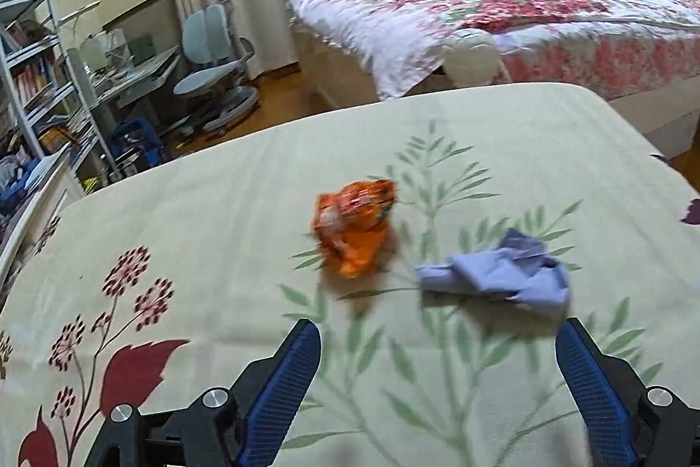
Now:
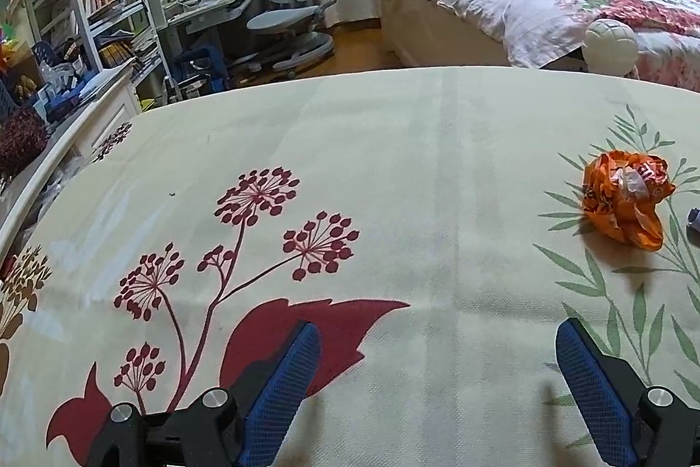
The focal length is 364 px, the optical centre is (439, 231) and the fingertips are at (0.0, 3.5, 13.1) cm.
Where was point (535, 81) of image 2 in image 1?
[344, 122]
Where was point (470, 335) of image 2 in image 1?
[220, 360]
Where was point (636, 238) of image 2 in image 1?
[343, 267]
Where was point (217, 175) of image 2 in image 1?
[107, 258]
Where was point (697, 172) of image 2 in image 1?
[487, 174]
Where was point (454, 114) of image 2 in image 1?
[261, 175]
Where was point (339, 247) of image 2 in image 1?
[161, 304]
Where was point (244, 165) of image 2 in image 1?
[122, 248]
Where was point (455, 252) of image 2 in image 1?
[224, 298]
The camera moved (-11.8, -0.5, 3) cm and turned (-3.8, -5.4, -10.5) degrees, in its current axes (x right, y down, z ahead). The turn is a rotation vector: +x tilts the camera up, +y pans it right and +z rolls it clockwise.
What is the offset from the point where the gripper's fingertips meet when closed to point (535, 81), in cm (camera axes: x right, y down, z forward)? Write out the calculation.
In image 1: (344, 122)
Lens distortion: too large to triangulate
Depth by eye ~ 28.9 cm
Right of the camera ~ 8.4 cm
Down from the camera ~ -13.0 cm
From the fingertips = (right, down, depth) - fingertips = (8.4, -13.0, 28.9) - (0.0, 3.5, 13.1) = (8.4, -16.5, 15.8) cm
Would closing now pinch that exact spot? no
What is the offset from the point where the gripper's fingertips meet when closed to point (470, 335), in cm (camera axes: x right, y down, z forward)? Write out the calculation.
In image 1: (220, 360)
Lens distortion: too large to triangulate
Depth by eye ~ 13.6 cm
Right of the camera = (x - centre x) * depth / focal length = (470 - 439) * 13.6 / 364 = 1.2 cm
Down from the camera = (y - centre y) * depth / focal length = (335 - 231) * 13.6 / 364 = 3.9 cm
From the fingertips = (right, down, depth) - fingertips = (1.2, 3.9, 13.6) - (0.0, 3.5, 13.1) = (1.2, 0.4, 0.5) cm
Would closing now pinch that exact spot? yes
